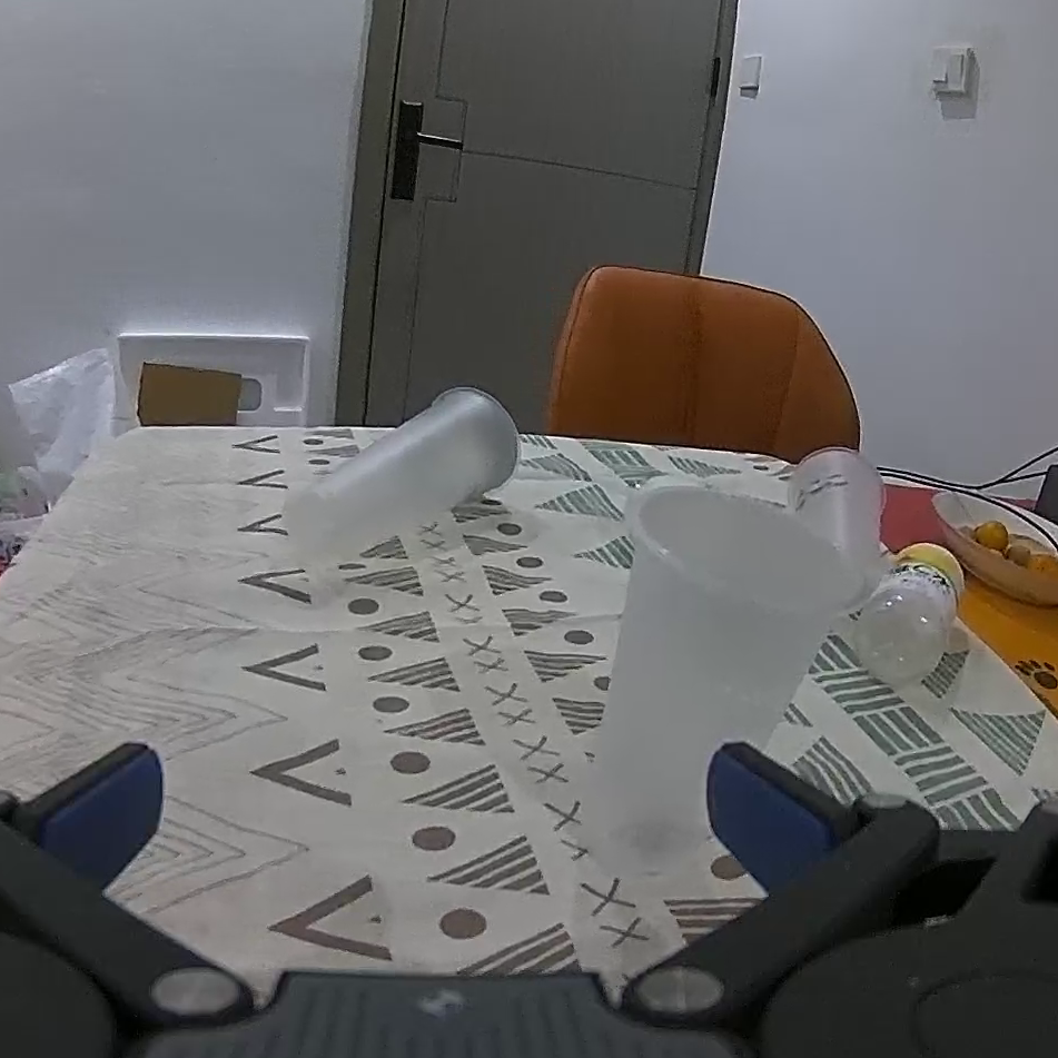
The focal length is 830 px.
Q: How far does the orange chair at (705, 368) sit from the translucent plastic cup at (705, 658)? No need to be exact. Say it as you would aloud.
A: ninety-one centimetres
Q: What's the distance from my viewpoint to the translucent plastic cup at (705, 658)? No need to be exact. Say it as you would aloud.
A: twenty-seven centimetres
Q: What does the tall frosted cup at (403, 480) measure across? No need to be exact. Say it as you would aloud.
A: six centimetres
Q: Which of the patterned table at (180, 613) and the orange chair at (705, 368) is the camera farther from?
A: the orange chair
